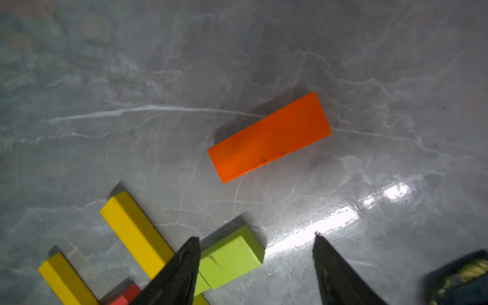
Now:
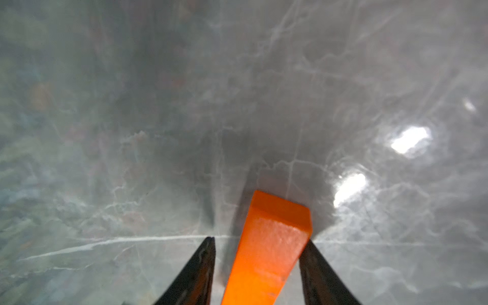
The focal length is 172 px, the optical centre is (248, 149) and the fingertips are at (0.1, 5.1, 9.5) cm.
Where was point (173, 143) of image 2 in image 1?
[230, 25]
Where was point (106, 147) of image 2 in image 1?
[179, 21]
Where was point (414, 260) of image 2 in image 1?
[372, 149]
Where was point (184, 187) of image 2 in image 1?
[223, 63]
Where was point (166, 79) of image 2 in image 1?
out of view
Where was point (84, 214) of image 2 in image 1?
[131, 77]
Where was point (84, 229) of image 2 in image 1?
[123, 93]
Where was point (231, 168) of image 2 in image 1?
[263, 51]
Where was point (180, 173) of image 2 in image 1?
[225, 51]
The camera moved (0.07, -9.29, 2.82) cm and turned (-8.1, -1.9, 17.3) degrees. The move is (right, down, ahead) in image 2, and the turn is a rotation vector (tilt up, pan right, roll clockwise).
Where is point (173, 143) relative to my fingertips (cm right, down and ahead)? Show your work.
Match in image 1: (230, 25)
Lens distortion: small, but non-square pixels can throw off triangulation
Depth by eye ≈ 8.8 cm
Right of the camera = (x - centre x) · depth / focal length = (173 - 248) · 8.8 / 172 = -3.8 cm
Down from the camera = (y - centre y) · depth / focal length = (143 - 149) · 8.8 / 172 = -0.3 cm
From the fingertips = (right, down, depth) - fingertips = (-3.8, -0.3, 8.8) - (0.1, 5.1, 9.5) = (-3.9, -5.4, -0.7) cm
Between the fingers? no
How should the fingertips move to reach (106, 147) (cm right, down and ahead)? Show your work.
Match in image 1: (179, 21)
Lens distortion: small, but non-square pixels can throw off triangulation
Depth by eye ≈ 9.8 cm
Right of the camera = (x - centre x) · depth / focal length = (106 - 248) · 9.8 / 172 = -8.1 cm
Down from the camera = (y - centre y) · depth / focal length = (147 - 149) · 9.8 / 172 = -0.1 cm
From the fingertips = (right, down, depth) - fingertips = (-8.1, -0.1, 9.8) - (0.1, 5.1, 9.5) = (-8.2, -5.2, 0.3) cm
Between the fingers? no
